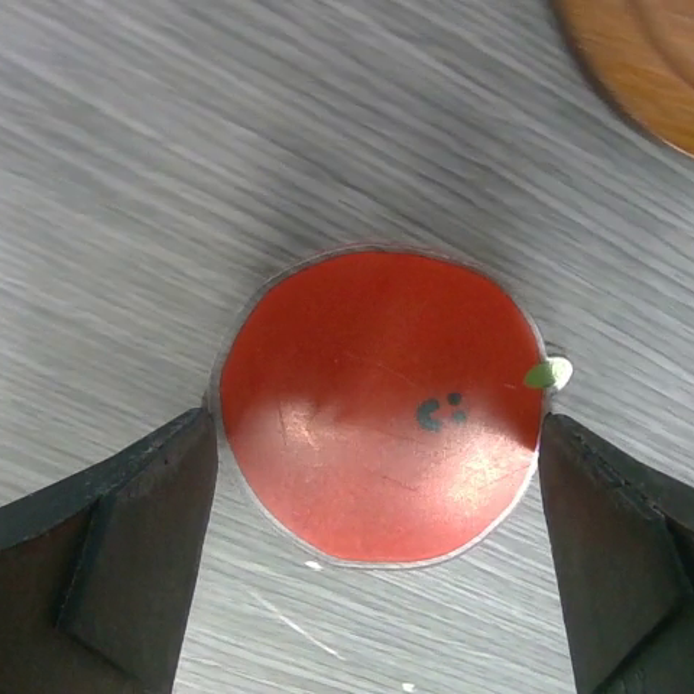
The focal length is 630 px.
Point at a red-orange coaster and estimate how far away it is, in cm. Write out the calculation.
Pixel: (382, 412)
Edges: (217, 407), (545, 407)
Size in the image = 545 - 217 = 328 px
Real size ≈ 7.7 cm
Distance = focal length * real size / size in the image = 630 * 7.7 / 328 = 14.8 cm
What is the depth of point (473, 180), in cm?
13.0
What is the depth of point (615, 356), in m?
0.15
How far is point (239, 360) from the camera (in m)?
0.14
